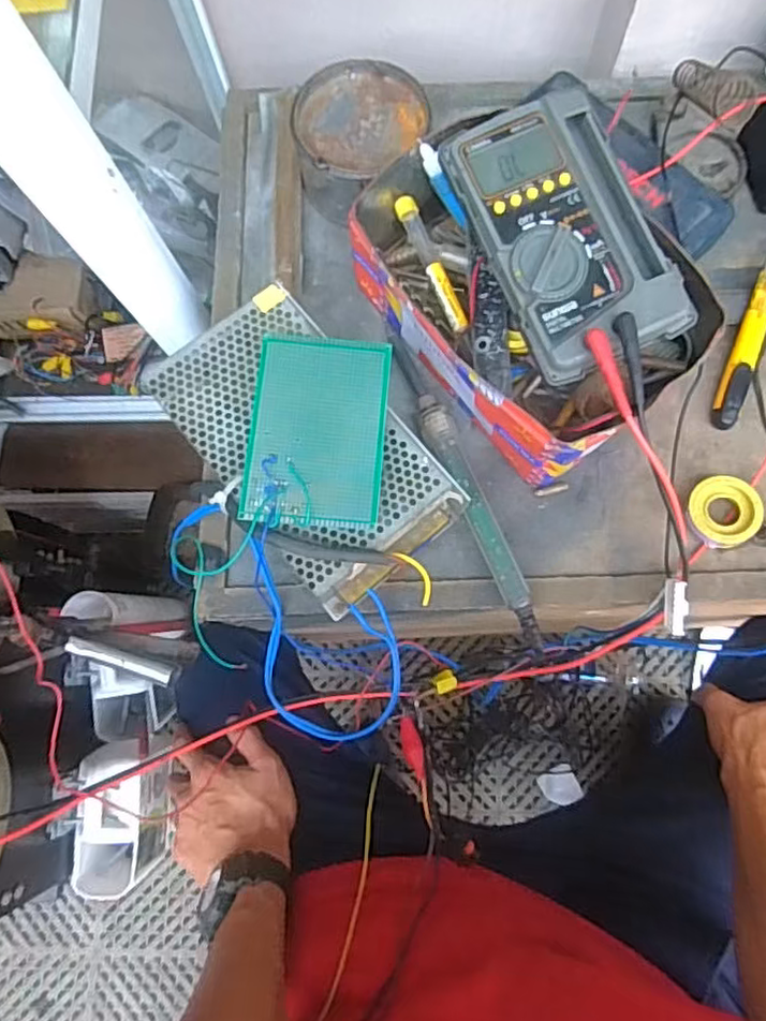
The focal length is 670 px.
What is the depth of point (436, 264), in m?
0.466
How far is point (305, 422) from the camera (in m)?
0.403
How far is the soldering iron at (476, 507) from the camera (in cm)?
46.2
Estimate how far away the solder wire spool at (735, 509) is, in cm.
45.8
